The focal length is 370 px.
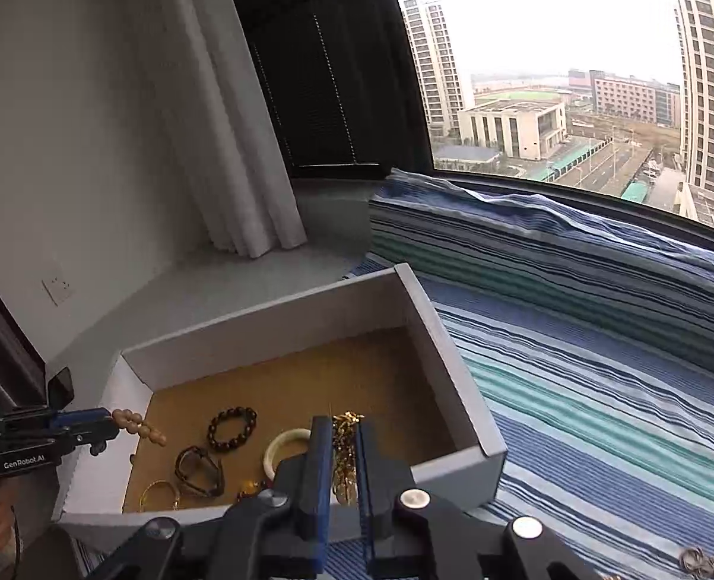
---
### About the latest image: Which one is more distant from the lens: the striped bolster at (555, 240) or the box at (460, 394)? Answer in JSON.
{"answer": "striped bolster"}

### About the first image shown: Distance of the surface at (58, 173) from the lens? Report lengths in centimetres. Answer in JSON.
{"answer_cm": 66.3}

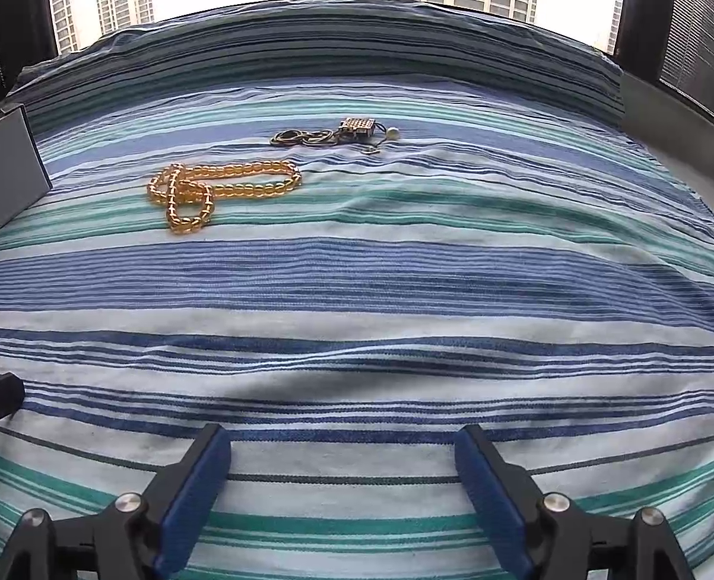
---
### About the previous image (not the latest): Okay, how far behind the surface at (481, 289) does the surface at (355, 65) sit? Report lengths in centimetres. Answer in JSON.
{"answer_cm": 8.9}

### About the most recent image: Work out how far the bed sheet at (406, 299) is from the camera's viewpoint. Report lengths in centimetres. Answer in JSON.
{"answer_cm": 15.6}

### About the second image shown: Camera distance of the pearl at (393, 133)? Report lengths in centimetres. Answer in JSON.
{"answer_cm": 28.5}

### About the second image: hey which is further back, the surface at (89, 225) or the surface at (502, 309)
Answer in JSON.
{"answer": "surface at (89, 225)"}

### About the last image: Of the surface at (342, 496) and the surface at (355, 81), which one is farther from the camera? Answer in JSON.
{"answer": "surface at (355, 81)"}

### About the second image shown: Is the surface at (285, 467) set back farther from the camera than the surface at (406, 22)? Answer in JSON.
{"answer": false}

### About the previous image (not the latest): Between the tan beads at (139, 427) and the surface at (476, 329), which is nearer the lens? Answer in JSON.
{"answer": "tan beads at (139, 427)"}

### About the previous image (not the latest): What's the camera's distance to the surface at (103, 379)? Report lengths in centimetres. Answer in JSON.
{"answer_cm": 60.2}

